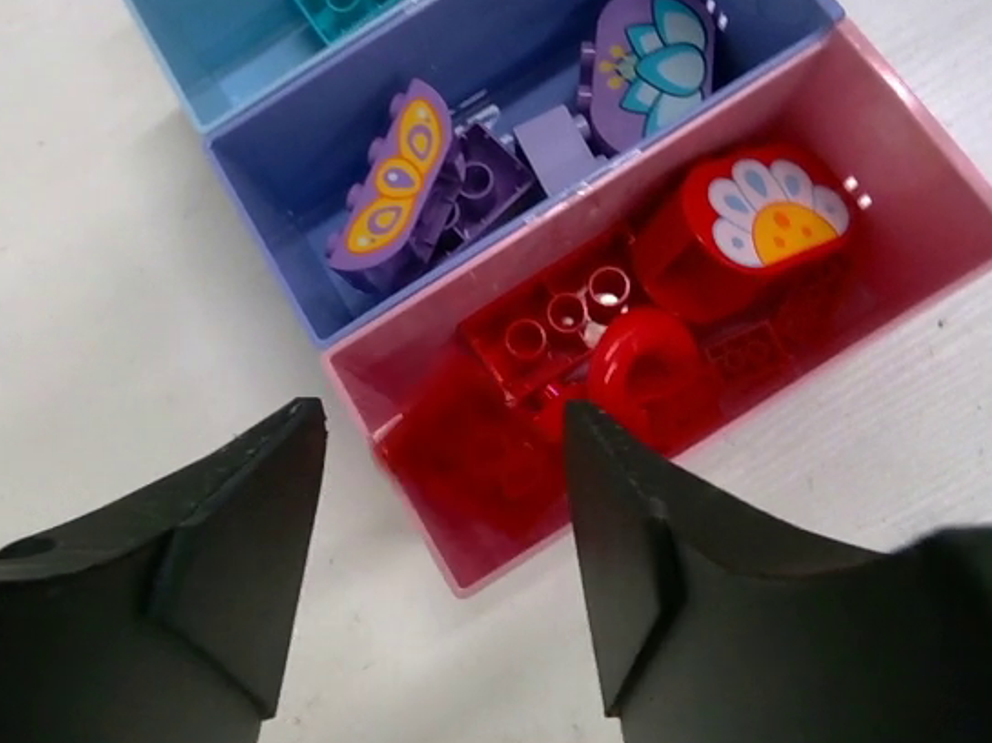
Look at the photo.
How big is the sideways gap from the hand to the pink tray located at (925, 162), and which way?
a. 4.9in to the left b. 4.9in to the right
b
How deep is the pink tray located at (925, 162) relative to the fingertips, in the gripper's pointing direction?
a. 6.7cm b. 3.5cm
a
